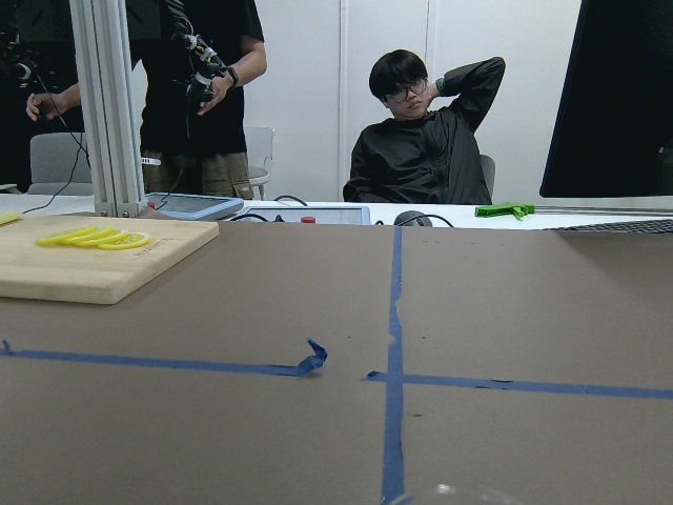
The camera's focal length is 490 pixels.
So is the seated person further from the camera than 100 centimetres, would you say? Yes.
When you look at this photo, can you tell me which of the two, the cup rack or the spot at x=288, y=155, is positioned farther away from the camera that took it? Can't see any cup rack.
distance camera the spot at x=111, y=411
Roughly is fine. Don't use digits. Twenty-seven centimetres.
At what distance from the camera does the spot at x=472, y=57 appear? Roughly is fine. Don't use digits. Two hundred thirty-nine centimetres.
